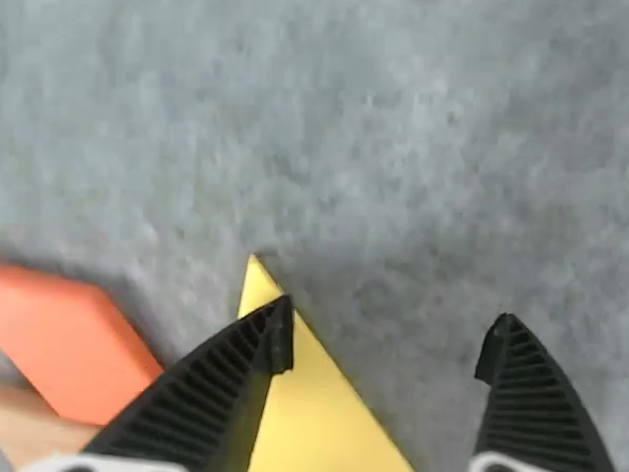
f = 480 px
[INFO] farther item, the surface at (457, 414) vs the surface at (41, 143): surface at (457, 414)
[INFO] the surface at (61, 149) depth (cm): 11
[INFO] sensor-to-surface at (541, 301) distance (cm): 13
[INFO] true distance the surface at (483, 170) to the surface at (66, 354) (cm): 11
